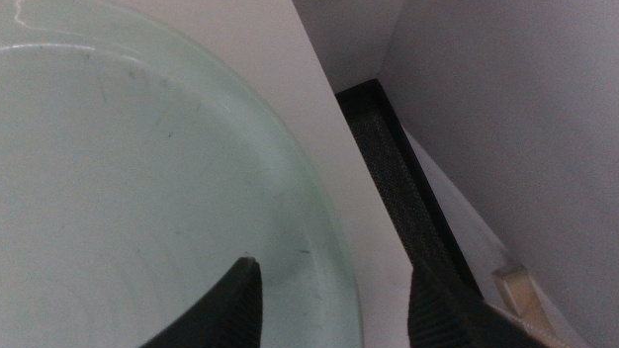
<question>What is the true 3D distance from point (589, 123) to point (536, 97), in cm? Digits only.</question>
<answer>5.6</answer>
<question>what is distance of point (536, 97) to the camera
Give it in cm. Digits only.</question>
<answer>37.1</answer>
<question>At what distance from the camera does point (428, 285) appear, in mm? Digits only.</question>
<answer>101</answer>
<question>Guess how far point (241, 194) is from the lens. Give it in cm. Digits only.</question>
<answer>14.1</answer>
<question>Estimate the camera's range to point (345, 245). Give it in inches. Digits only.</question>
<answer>5.5</answer>
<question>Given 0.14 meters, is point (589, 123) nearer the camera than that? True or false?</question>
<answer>false</answer>
